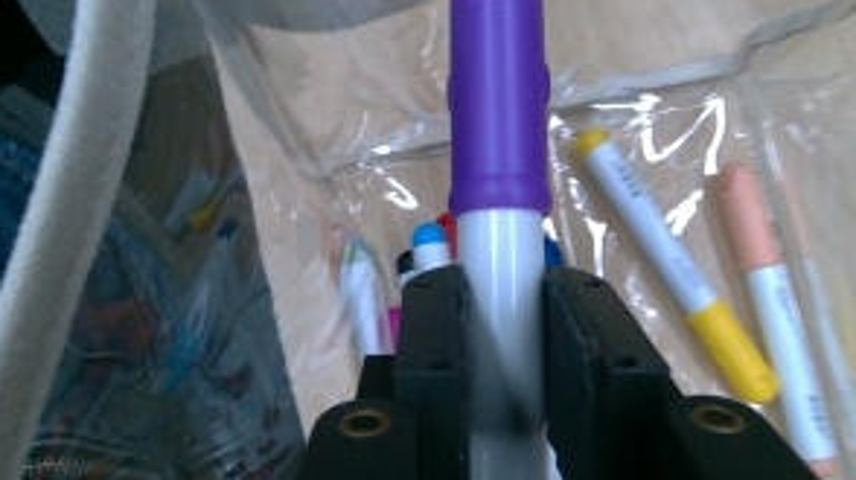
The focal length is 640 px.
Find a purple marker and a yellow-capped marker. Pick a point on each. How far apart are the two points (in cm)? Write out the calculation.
Purple marker: at (496, 80), depth ~ 9.4 cm
Yellow-capped marker: at (717, 324), depth ~ 25.8 cm
Difference in the image plane ~ 11.5 cm
Depth difference = 25.8 - 9.4 = 16.4 cm
Straight-line distance = sqrt(difference in the image plane**2 + depth difference**2) = sqrt(11.5**2 + 16.4**2) = 20.0 cm
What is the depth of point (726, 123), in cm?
28.5
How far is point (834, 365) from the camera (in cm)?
27.3
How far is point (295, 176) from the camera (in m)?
0.28
